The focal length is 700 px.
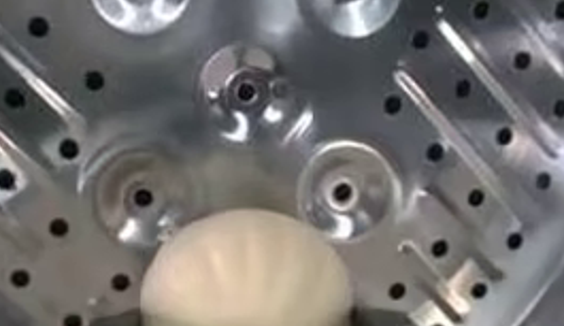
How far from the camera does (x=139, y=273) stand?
0.806 ft

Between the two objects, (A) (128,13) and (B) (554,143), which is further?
(B) (554,143)

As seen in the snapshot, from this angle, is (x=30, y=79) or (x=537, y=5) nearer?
(x=30, y=79)

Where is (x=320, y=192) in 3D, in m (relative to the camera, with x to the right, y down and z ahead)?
(0.013, 0.011, 0.252)

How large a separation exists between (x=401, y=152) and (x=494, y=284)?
65 mm

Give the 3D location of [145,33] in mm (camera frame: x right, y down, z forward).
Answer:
(-45, -43, 231)

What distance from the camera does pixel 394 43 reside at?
0.817ft

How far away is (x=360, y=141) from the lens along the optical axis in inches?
9.92

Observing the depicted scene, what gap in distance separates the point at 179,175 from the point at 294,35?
62 mm

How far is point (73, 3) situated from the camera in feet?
0.74

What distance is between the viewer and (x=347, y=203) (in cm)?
25.5

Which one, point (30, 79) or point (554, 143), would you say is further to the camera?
point (554, 143)

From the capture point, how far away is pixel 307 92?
24.6 centimetres

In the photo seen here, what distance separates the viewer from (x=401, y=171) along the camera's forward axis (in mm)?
258

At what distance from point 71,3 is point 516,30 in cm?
15.5

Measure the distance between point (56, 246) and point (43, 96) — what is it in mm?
52

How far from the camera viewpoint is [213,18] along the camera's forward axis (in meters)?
0.23

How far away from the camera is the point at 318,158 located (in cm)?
25.0

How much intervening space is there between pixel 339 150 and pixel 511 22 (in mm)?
77

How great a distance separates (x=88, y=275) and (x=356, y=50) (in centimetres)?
12.3

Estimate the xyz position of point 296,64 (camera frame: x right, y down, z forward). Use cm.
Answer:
(0.5, -3.3, 24.3)
